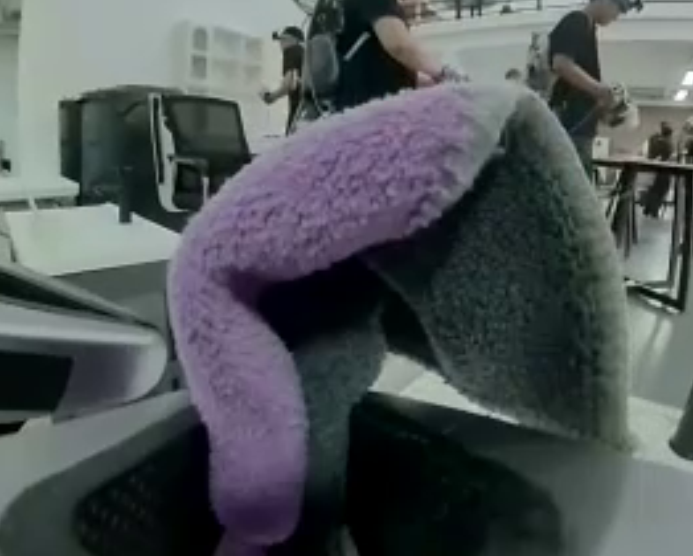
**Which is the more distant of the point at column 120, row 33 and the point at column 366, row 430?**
point at column 120, row 33

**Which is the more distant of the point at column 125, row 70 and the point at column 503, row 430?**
point at column 125, row 70

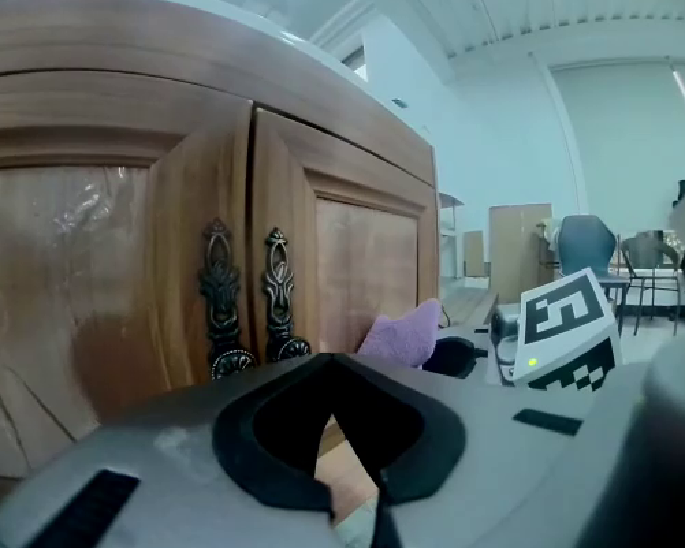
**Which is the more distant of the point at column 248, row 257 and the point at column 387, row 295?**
point at column 387, row 295

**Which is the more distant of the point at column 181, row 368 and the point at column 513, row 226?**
point at column 513, row 226

